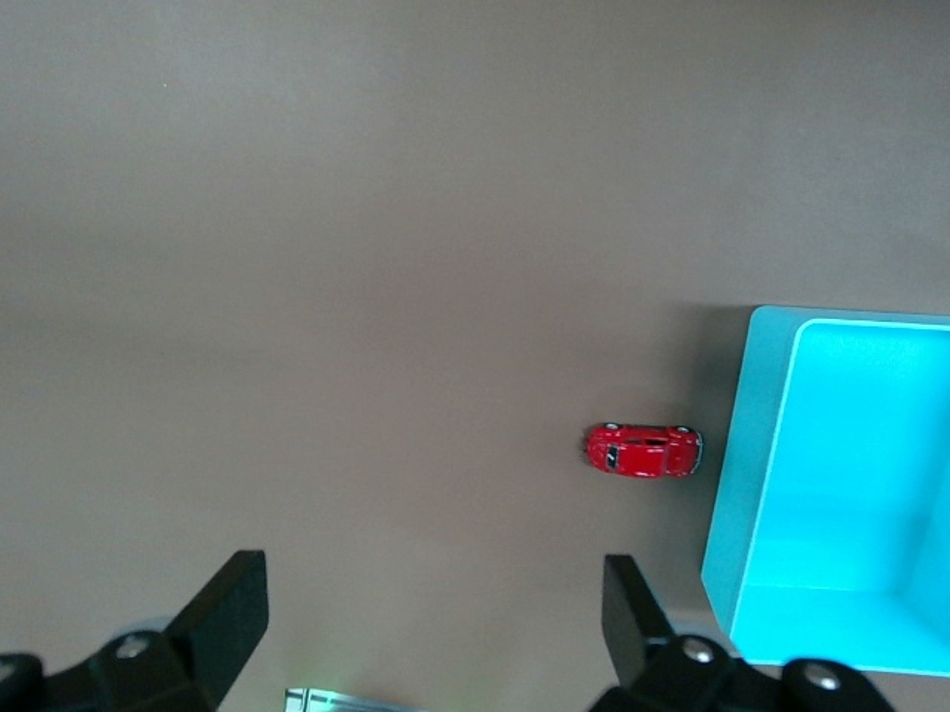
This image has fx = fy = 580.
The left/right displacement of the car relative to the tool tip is 157 millimeters right.
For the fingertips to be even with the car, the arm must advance 363 millimeters.
